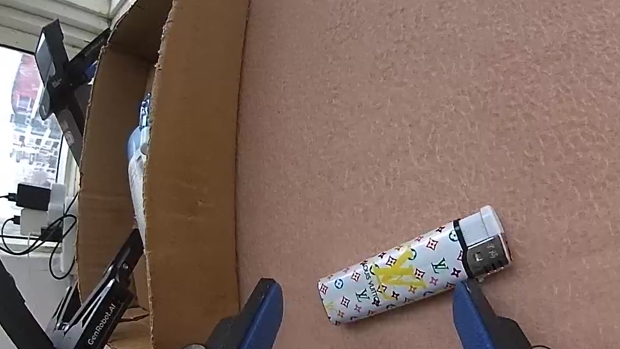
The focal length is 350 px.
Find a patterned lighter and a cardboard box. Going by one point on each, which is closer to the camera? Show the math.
Patterned lighter: pixel (469, 247), depth ≈ 11.2 cm
Cardboard box: pixel (177, 43), depth ≈ 16.0 cm
Compare the depths: 11.2 < 16.0
Closer: patterned lighter
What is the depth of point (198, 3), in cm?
17.3
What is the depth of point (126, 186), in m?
0.263
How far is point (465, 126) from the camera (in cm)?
12.9
